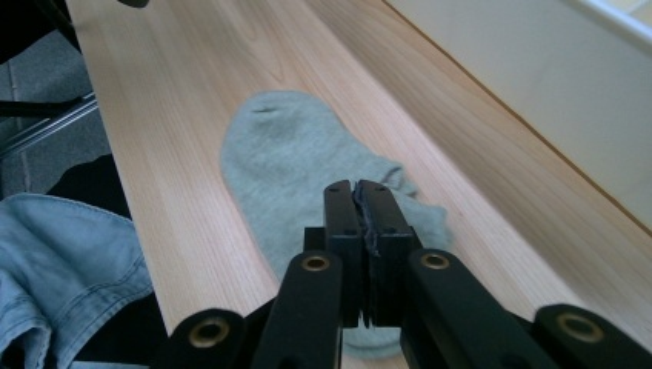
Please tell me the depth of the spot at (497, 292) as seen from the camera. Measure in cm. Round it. 15 centimetres
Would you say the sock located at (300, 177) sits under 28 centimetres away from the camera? yes
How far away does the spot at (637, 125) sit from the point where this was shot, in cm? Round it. 12 centimetres
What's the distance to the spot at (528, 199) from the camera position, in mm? 163 millimetres
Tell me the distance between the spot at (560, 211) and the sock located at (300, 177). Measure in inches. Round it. 5 inches
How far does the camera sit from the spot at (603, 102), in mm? 125 millimetres
